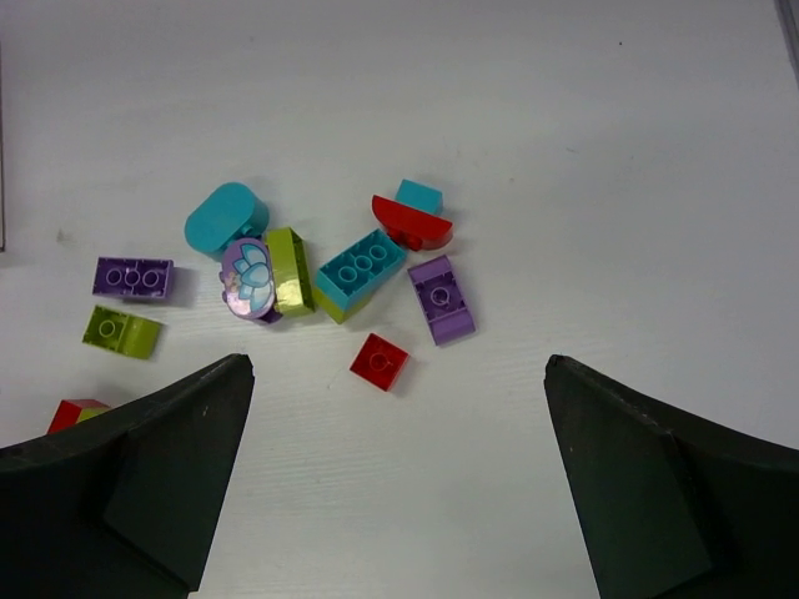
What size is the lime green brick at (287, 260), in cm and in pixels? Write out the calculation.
True span ≈ 6.6 cm
Edges: (282, 229), (297, 315)
Apparent span = √((297 − 282)² + (315 − 229)²) = 87 px
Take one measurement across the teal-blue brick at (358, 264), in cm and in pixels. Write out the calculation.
True span ≈ 3.6 cm
Edges: (347, 249), (376, 289)
Apparent span = √((376 − 347)² + (289 − 249)²) = 49 px
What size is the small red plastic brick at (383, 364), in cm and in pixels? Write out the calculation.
True span ≈ 3.2 cm
Edges: (359, 350), (398, 373)
Apparent span = √((398 − 359)² + (373 − 350)²) = 45 px
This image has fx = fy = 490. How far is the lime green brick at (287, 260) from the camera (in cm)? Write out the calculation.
Depth = focal length × true span ÷ apparent span = 490 × 6.6 ÷ 87 = 37.2 cm
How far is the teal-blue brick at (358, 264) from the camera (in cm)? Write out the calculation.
Depth = focal length × true span ÷ apparent span = 490 × 3.6 ÷ 49 = 36.0 cm
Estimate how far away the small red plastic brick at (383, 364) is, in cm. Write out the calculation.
Depth = focal length × true span ÷ apparent span = 490 × 3.2 ÷ 45 = 34.8 cm
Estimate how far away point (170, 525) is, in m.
0.101
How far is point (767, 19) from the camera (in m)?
0.388
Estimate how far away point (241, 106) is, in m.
0.427
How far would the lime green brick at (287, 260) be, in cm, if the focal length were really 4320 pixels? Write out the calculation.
Depth = focal length × true span ÷ apparent span = 4320 × 6.6 ÷ 87 = 327.7 cm
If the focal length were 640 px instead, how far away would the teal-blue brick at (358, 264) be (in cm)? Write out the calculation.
Depth = focal length × true span ÷ apparent span = 640 × 3.6 ÷ 49 = 47.0 cm
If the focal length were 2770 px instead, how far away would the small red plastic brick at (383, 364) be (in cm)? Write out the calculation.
Depth = focal length × true span ÷ apparent span = 2770 × 3.2 ÷ 45 = 197.0 cm
